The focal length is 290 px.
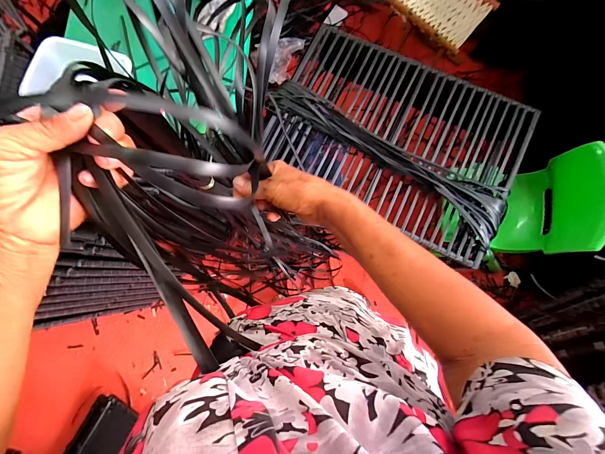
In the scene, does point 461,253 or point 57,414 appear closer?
point 461,253

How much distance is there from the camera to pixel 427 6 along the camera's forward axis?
42.54 inches

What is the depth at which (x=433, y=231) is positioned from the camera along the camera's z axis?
2.541 feet

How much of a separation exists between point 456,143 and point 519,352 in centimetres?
70.9

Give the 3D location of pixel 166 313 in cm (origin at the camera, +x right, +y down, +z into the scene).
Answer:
(-58.6, 37.3, 126.7)

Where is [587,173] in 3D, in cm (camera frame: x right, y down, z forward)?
(71.6, -13.5, 73.3)

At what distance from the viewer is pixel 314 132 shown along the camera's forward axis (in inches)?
32.91

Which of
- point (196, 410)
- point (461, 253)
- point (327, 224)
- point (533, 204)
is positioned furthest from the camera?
point (533, 204)

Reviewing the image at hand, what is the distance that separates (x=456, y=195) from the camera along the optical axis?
76.4 cm

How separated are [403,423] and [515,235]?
0.964 m

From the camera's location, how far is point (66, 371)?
1257 millimetres

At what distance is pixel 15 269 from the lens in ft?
0.657

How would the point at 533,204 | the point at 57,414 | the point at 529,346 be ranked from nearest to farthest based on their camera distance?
1. the point at 529,346
2. the point at 533,204
3. the point at 57,414

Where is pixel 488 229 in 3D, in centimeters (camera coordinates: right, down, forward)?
(47.6, 0.6, 74.8)

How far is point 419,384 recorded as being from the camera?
285 millimetres

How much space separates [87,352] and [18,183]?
4.644ft

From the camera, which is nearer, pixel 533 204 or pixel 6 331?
pixel 6 331

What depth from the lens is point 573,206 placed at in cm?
78.3

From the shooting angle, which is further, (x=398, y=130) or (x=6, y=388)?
(x=398, y=130)

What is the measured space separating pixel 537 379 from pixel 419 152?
71.3 centimetres

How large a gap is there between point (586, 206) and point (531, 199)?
16.3 centimetres

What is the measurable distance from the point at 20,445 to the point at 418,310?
1793 mm

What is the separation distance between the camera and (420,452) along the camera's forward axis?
0.599 ft
